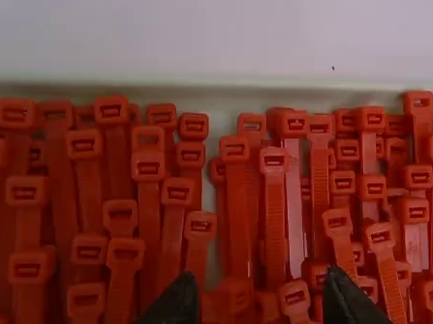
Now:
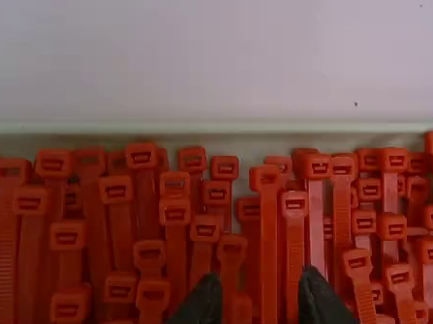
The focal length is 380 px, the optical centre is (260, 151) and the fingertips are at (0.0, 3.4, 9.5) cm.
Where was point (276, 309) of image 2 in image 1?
[252, 266]
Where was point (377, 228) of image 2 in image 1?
[356, 189]
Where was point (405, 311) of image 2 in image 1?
[386, 272]
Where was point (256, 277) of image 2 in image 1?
[233, 239]
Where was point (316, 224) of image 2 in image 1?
[293, 185]
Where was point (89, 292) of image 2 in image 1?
[53, 253]
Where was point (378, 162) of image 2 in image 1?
[356, 122]
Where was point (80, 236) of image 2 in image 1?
[40, 191]
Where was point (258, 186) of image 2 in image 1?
[232, 143]
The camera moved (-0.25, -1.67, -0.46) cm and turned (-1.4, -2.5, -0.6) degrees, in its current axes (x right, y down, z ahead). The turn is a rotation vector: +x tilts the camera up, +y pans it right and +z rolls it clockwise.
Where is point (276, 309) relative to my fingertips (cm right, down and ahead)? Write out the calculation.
In image 1: (252, 266)
Lens distortion: small
Without the rotation = (252, 266) rotated by (1.4, 2.5, 0.6) degrees = (267, 256)
Parallax in y = 256 - 309 = -53 px
Pixels from centre = 256 - 151 = 105 px
Depth = (focal length * move down - pixels from centre * move ahead) / parallax = (380 * (-1.67) - 105 * (-0.46)) / (-53) = (-634.6 - (-48.3)) / (-53) = -586.3 / (-53) = 11.1 cm
Right of the camera = (x - centre x) * depth / focal length = (276 - 260) * 11.1 / 380 = 0.5 cm
Down from the camera = (y - centre y) * depth / focal length = (309 - 151) * 11.1 / 380 = 4.6 cm
Offset = (right, down, depth) - fingertips = (0.5, 4.6, 11.1) - (0.0, 3.4, 9.5) = (0.5, 1.2, 1.6) cm
Would closing now pinch that exact spot? no
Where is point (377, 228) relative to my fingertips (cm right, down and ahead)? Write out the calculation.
In image 1: (356, 189)
Lens distortion: small
Without the rotation = (356, 189) rotated by (1.4, 2.5, 0.6) degrees = (373, 181)
Parallax in y = 181 - 228 = -47 px
Pixels from centre = 181 - 151 = 30 px
Depth = (focal length * move down - pixels from centre * move ahead) / parallax = (380 * (-1.67) - 30 * (-0.46)) / (-47) = (-634.6 - (-13.8)) / (-47) = -620.8 / (-47) = 13.2 cm
Right of the camera = (x - centre x) * depth / focal length = (377 - 260) * 13.2 / 380 = 4.1 cm
Down from the camera = (y - centre y) * depth / focal length = (228 - 151) * 13.2 / 380 = 2.7 cm
Offset = (right, down, depth) - fingertips = (4.1, 2.7, 13.2) - (0.0, 3.4, 9.5) = (4.1, -0.7, 3.7) cm
Would closing now pinch that exact spot? no
